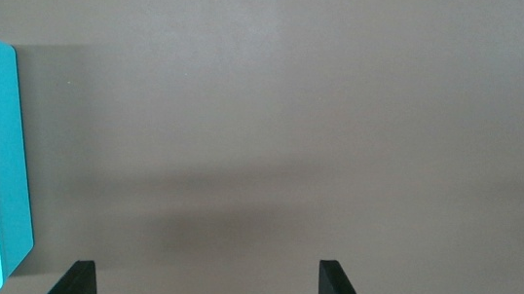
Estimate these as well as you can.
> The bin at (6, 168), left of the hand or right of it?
left
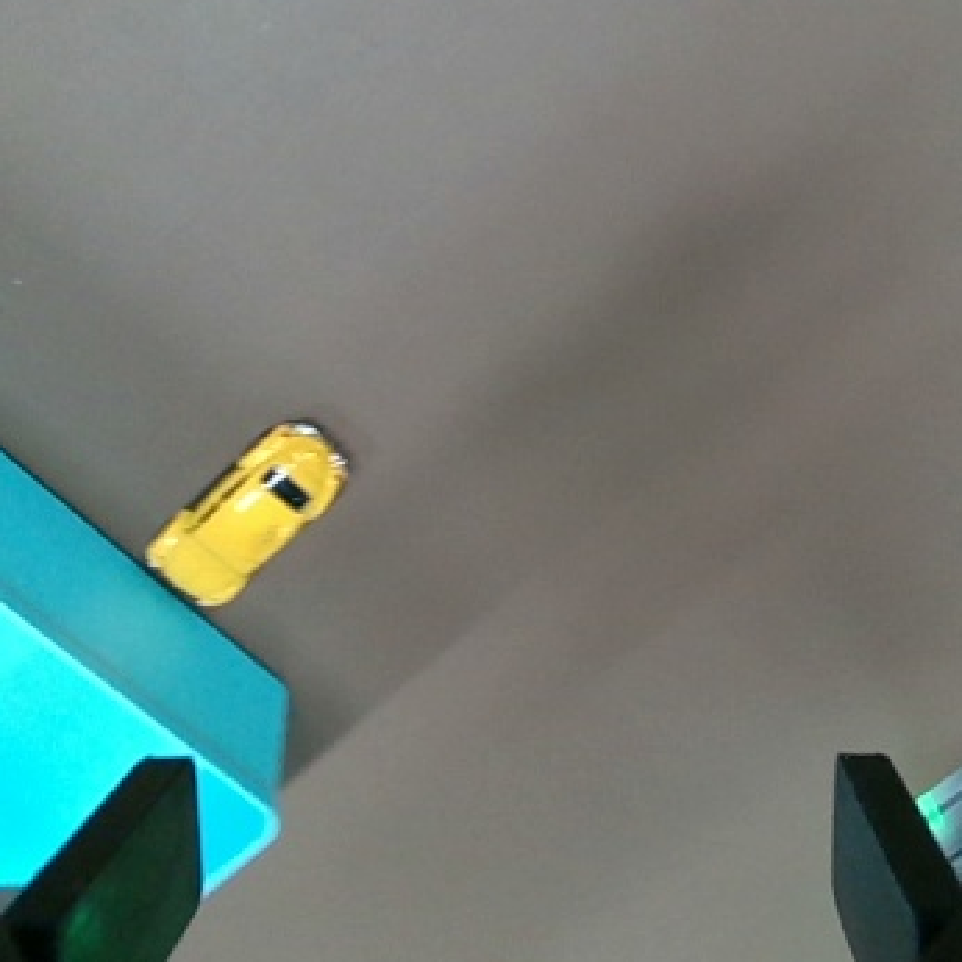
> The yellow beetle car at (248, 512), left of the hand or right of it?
left
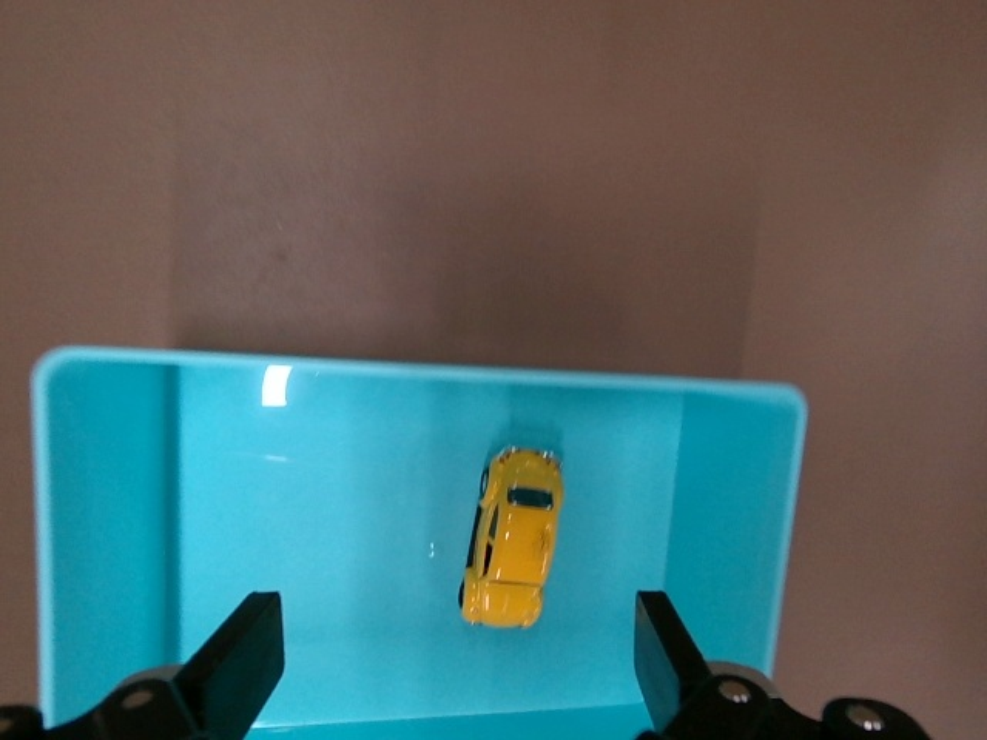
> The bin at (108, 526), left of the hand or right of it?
left
